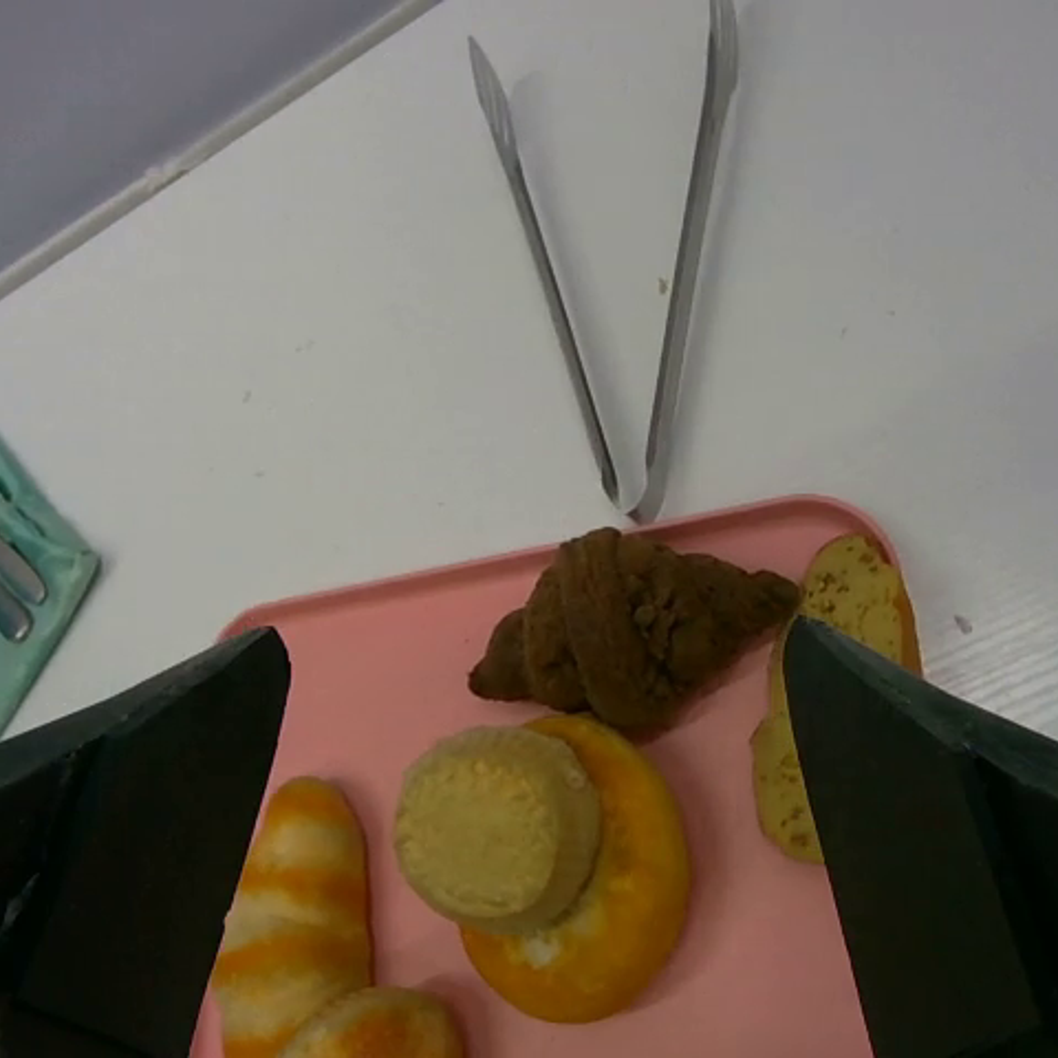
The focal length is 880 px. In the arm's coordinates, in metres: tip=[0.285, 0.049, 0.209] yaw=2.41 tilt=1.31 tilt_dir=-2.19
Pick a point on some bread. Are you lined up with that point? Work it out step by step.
Bread: at (856, 594)
Spot straight below the gripper: (751, 777)
Gap right in the image ≈ 0.043 m
Gap up in the image ≈ 0.054 m
Image right, in the arm's axes = (cos(yaw), sin(yaw)) = (cos(2.41), sin(2.41)) = (-0.744, 0.668)
Image up, in the arm's axes = (-sin(yaw), cos(yaw)) = (-0.668, -0.744)
Move = gap right × image right + gap up × image up = 0.043 × (-0.744, 0.668) + 0.054 × (-0.668, -0.744) = (-0.068, -0.011) m
New position = tip + move = (0.285, 0.049) + (-0.068, -0.011) = (0.217, 0.038) m
Length of the move = √((-0.068)² + (-0.011)²) = 0.069 m
Lined up (within 0.02 m)? 0.069 ≥ 0.02, so no
